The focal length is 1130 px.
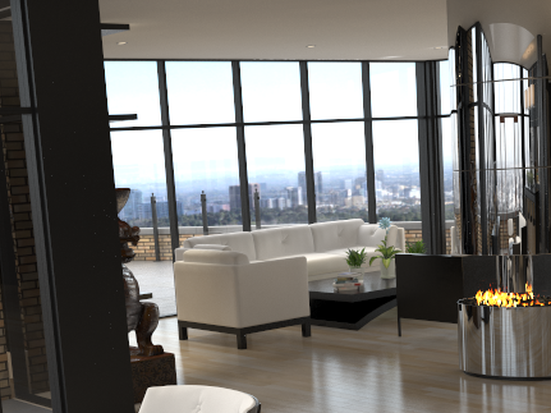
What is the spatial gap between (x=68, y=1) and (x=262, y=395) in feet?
9.58

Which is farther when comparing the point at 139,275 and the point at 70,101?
the point at 139,275

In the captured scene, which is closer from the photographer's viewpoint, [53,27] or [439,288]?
[53,27]

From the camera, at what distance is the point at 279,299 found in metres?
10.2

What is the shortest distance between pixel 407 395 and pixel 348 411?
21.7 inches

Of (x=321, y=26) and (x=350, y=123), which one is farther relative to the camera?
(x=350, y=123)

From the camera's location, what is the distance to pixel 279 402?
7677 mm

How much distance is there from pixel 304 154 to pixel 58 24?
6726 mm

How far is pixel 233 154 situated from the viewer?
42.4 feet

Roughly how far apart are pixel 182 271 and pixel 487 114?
12.3ft

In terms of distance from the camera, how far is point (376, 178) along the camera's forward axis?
46.9 feet

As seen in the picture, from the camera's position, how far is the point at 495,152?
25.7 ft

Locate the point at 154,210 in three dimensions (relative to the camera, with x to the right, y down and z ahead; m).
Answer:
(-1.30, 0.05, 12.27)

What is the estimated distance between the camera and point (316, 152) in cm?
1369

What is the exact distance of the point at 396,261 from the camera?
32.9 feet

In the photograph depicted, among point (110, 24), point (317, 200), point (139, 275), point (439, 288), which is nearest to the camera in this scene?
point (110, 24)

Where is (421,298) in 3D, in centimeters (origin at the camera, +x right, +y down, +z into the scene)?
(127, 80, 982)

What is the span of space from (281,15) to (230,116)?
12.7 feet

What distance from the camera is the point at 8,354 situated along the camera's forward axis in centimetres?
694

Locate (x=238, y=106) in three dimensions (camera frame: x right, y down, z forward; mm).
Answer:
(-412, -1098, 12955)

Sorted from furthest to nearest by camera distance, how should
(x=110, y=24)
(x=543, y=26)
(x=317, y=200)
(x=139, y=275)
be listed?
(x=317, y=200), (x=139, y=275), (x=110, y=24), (x=543, y=26)

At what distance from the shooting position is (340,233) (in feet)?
44.2

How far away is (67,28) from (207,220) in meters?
5.75
